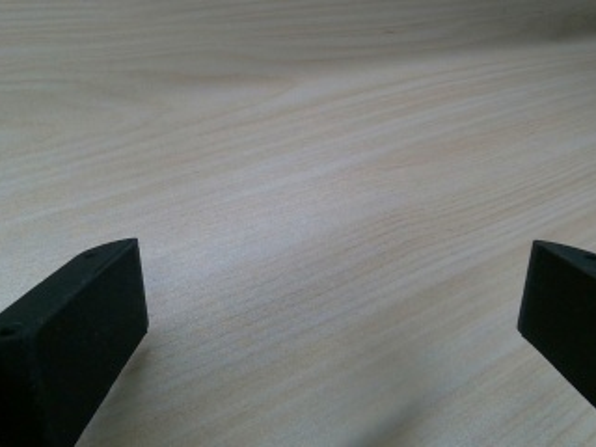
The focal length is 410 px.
(1) whether point x=308, y=71 is farther from the viewer than point x=94, y=155
Solution: yes
(2) Order point x=75, y=203 and point x=475, y=239 by distance to the camera: which is closest?
Solution: Point x=75, y=203 is closer.
(3) distance camera point x=572, y=157
(in cm)
Solution: I'd say 23.7 cm.
(4) How far is point x=168, y=343 from me, looking through this camera (cm)?
Solution: Approximately 12.2 cm.
(5) Distance of point x=557, y=395 from camera < 20 cm?
Solution: yes
(6) How long would a straight line from point x=94, y=155 to point x=75, y=203 be (cm)?
Solution: About 2.4 cm apart.
